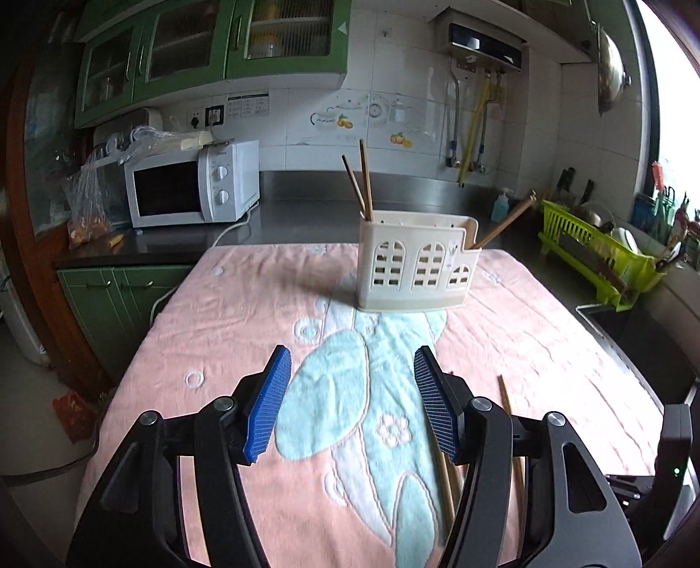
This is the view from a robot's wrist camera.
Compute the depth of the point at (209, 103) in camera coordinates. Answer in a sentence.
Its depth is about 0.821 metres.
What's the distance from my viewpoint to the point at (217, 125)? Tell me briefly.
About 0.882 metres.
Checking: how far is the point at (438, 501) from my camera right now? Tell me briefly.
Somewhere near 0.176 metres.
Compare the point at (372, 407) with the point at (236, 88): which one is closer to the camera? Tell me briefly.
The point at (372, 407), by the look of it.
